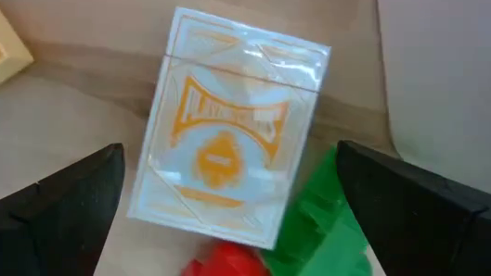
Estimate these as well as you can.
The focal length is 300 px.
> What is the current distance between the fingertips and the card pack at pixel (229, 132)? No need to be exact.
0.02 m.
